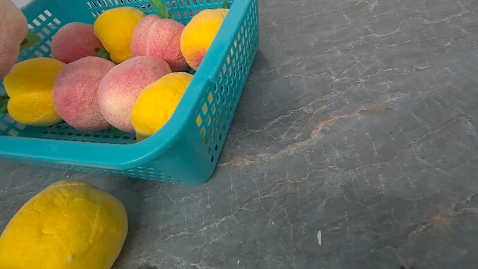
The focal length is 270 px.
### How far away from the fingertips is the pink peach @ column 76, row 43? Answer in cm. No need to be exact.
39 centimetres

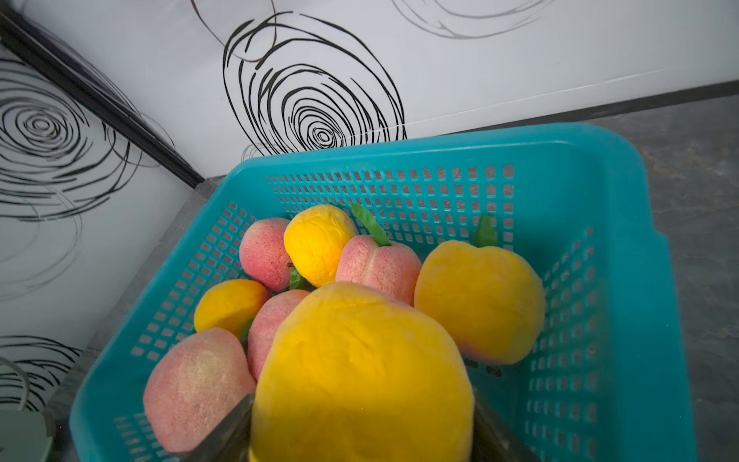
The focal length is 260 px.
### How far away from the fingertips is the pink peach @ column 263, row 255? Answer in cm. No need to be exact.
20 centimetres

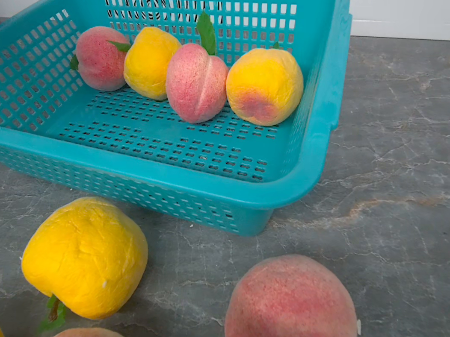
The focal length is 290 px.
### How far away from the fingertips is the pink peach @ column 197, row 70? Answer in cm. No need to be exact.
24 centimetres

